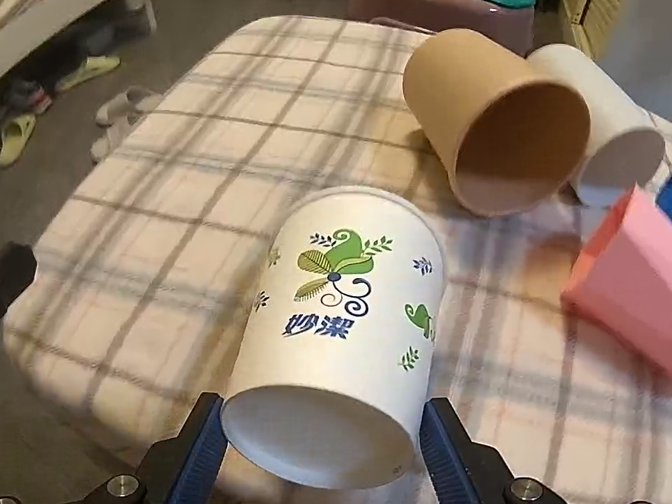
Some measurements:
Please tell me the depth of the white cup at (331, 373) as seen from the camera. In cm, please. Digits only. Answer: 9.6
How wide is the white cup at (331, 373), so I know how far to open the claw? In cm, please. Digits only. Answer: 5.1
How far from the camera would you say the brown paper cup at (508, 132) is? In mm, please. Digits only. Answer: 242
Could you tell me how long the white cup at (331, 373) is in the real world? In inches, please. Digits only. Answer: 3.7
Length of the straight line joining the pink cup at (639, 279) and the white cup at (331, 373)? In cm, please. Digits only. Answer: 14.8
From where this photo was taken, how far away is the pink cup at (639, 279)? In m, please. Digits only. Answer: 0.150
